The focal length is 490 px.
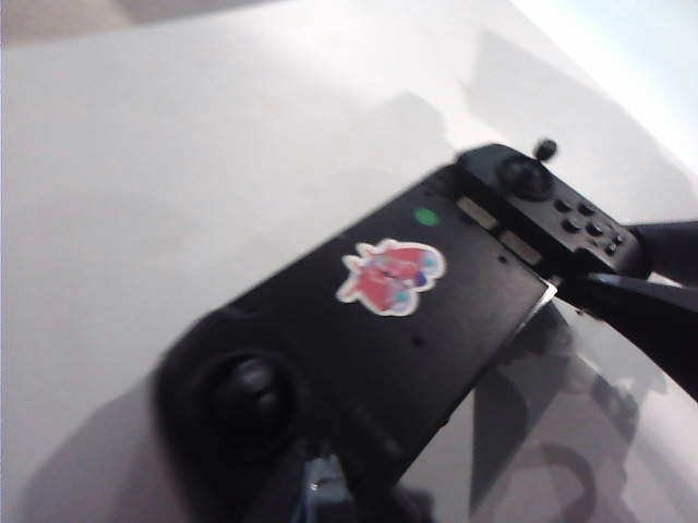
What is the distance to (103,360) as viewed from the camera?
170 mm

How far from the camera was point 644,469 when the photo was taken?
0.236 metres

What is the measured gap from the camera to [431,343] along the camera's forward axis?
18.8cm

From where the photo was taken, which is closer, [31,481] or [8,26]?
[31,481]

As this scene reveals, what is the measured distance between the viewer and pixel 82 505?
0.146m

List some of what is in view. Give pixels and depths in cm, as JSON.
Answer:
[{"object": "reddish sticker", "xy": [392, 276], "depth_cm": 20.1}]

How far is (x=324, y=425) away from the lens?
0.154 meters

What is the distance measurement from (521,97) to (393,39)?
0.354 feet

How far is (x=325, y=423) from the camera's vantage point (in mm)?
155

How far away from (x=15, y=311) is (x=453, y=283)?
0.528 feet

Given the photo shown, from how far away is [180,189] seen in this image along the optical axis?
8.61 inches

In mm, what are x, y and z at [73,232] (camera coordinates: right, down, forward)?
(-108, -12, 190)

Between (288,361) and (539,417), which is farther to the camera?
(539,417)

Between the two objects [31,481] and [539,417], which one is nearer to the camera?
[31,481]

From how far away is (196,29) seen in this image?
27.9cm

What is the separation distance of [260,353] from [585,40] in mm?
478

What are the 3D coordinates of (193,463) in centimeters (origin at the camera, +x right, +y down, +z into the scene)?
(-4.6, 5.6, 13.9)

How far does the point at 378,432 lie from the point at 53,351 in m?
0.111
